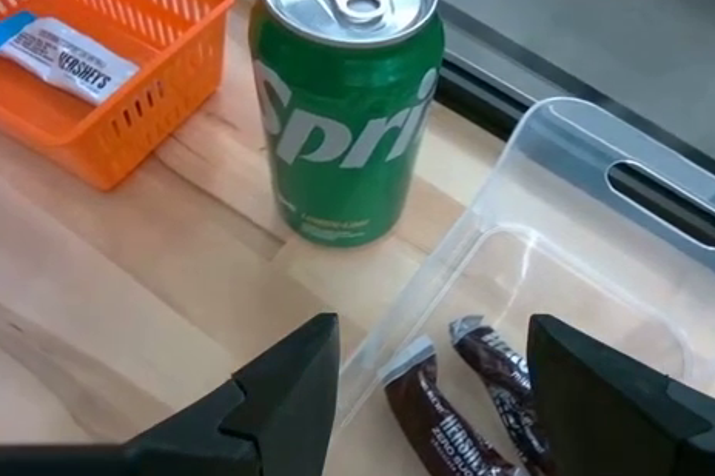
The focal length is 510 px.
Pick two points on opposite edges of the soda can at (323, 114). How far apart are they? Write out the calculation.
Physical size ≈ 5.6 cm
Edge pixels: (262, 114), (426, 114)
Size in the image = 426 - 262 = 164 px
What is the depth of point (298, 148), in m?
0.18
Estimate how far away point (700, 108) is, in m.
1.53
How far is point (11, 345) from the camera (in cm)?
20.9
